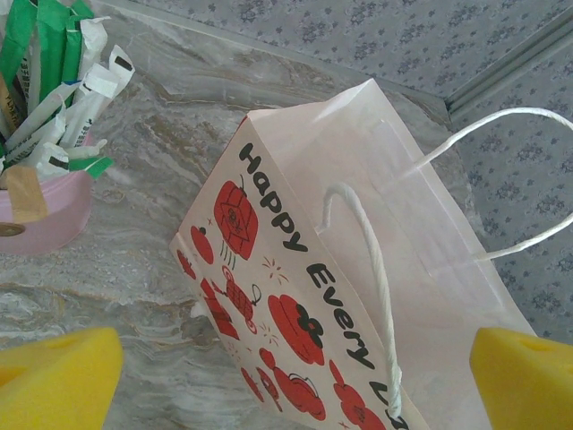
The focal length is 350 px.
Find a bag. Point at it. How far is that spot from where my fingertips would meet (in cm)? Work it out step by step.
Where the fingertips would meet: at (295, 347), depth ≈ 9.3 cm
Bag: at (295, 293), depth ≈ 21.7 cm
Ahead = object depth - fingertip depth = 21.7 - 9.3 = 12.4 cm
Right of the fingertips ≈ 0.2 cm
Down from the fingertips ≈ 1.3 cm
Distance = sqrt(ahead^2 + right^2 + down^2) = sqrt(12.4^2 + 0.2^2 + 1.3^2) = 12.5 cm
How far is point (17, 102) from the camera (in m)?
0.244
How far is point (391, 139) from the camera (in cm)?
25.1
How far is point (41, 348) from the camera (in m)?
0.076
